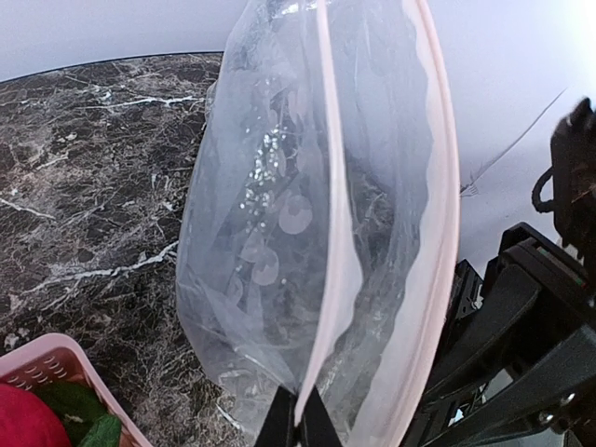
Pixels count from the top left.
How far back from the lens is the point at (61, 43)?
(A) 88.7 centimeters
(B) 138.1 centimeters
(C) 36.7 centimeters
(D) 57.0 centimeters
(C) 36.7 centimeters
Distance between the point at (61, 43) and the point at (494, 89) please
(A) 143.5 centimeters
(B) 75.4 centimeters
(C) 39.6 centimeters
(B) 75.4 centimeters
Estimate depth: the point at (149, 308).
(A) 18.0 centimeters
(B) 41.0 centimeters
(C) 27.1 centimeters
(C) 27.1 centimeters
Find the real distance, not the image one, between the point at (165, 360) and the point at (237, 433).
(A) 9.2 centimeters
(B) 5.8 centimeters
(A) 9.2 centimeters
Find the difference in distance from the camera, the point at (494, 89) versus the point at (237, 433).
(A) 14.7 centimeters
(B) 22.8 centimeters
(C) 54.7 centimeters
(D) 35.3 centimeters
(B) 22.8 centimeters
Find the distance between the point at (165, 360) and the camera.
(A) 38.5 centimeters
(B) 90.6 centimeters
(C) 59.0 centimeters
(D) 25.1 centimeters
(D) 25.1 centimeters
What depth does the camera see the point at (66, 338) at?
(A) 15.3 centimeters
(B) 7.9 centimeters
(A) 15.3 centimeters
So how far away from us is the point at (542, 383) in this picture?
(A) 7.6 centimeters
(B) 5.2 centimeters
(A) 7.6 centimeters
